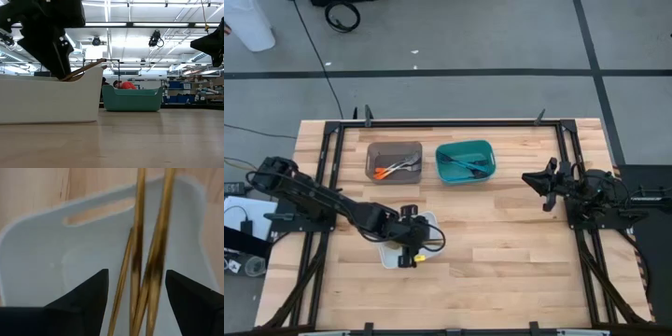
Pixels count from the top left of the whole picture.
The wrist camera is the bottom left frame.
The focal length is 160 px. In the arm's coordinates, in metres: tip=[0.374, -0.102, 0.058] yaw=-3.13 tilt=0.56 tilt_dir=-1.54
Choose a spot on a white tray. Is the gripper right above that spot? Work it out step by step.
White tray: pixel (30, 259)
Going straight down, the gripper lands at: (136, 281)
Offset right in the image ≈ -0.115 m
Offset up in the image ≈ 0.023 m
Image right, in the arm's axes = (cos(yaw), sin(yaw)) = (cos(-3.13), sin(-3.13)) = (-1.000, -0.012)
Image up, in the arm's axes = (-sin(yaw), cos(yaw)) = (0.012, -1.000)
Move = offset right × image right + offset up × image up = -0.115 × (-1.000, -0.012) + 0.023 × (0.012, -1.000) = (0.115, -0.022) m
New position = tip + move = (0.374, -0.102) + (0.115, -0.022) = (0.489, -0.124) m
Distance to move = √(0.115² + (-0.022)²) = 0.117 m
Lined up (within 0.02 m)? 0.117 ≥ 0.02, so no
